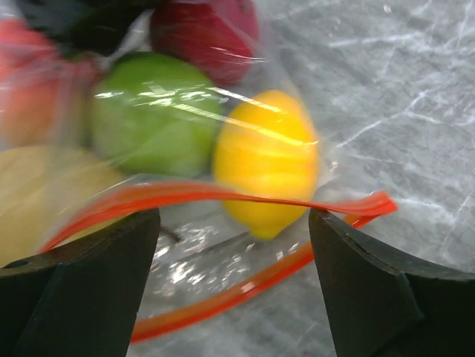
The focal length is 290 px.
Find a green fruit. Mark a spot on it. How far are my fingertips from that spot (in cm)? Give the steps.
Where the fingertips would meet: at (232, 213), depth ≈ 14.9 cm
Green fruit: at (156, 117), depth ≈ 16.8 cm
Forward = object depth - fingertip depth = 16.8 - 14.9 = 1.9 cm
Right of the fingertips ≈ -4.5 cm
Down from the fingertips ≈ -5.3 cm
Distance = sqrt(forward^2 + right^2 + down^2) = sqrt(1.9^2 + (-4.5)^2 + (-5.3)^2) = 7.2 cm
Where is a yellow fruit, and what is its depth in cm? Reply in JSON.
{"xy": [266, 155], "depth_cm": 17.1}
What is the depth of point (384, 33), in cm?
25.0
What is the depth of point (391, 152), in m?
0.223
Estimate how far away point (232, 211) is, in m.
0.178
